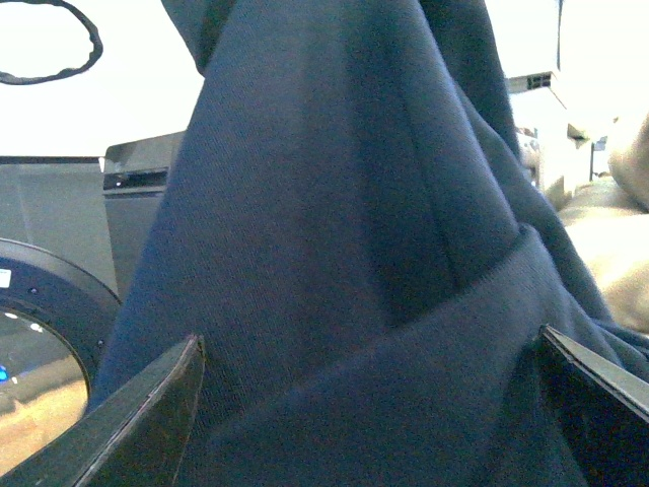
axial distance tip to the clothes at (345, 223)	0.03 m
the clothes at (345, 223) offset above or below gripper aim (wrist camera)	up by 0.02 m
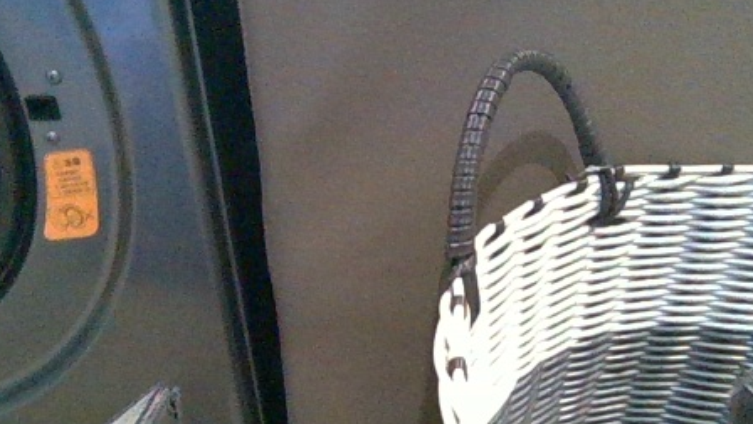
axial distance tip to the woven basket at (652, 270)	0.28 m
